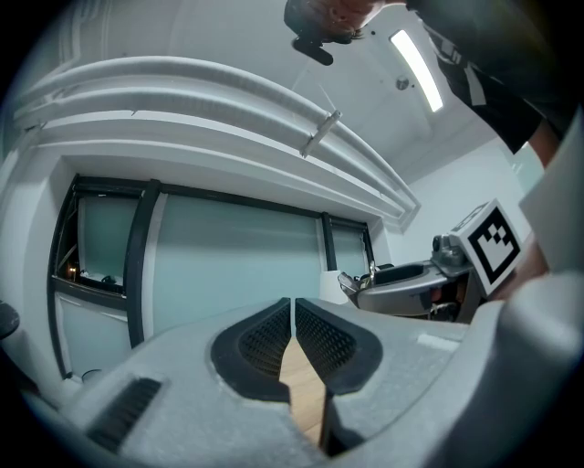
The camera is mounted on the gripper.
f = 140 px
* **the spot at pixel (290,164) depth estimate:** 112 centimeters
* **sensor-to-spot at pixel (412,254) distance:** 199 centimeters
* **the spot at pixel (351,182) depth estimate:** 141 centimeters
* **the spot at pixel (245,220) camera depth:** 118 centimeters
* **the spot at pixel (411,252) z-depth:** 201 centimeters
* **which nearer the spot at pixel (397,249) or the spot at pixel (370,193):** The spot at pixel (370,193)
